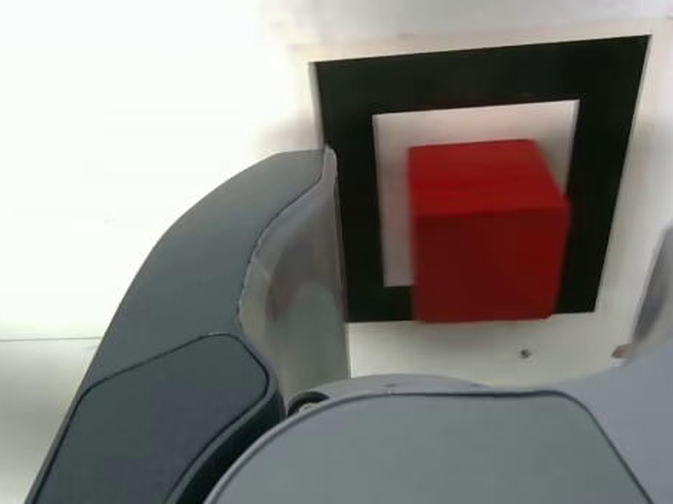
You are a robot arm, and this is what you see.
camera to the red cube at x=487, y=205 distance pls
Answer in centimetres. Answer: Roughly 14.9 centimetres.
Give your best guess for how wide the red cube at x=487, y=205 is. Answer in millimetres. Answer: Roughly 41 millimetres.
